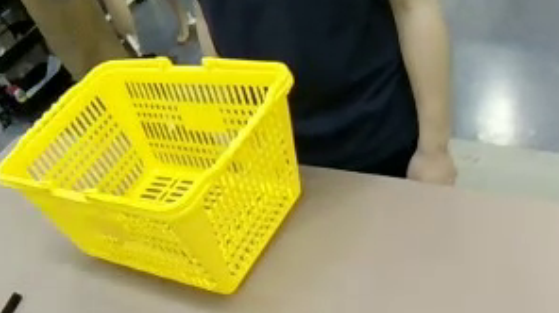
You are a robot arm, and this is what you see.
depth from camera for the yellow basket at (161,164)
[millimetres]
approx. 1060 millimetres
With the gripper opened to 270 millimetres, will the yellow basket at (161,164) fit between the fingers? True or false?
false
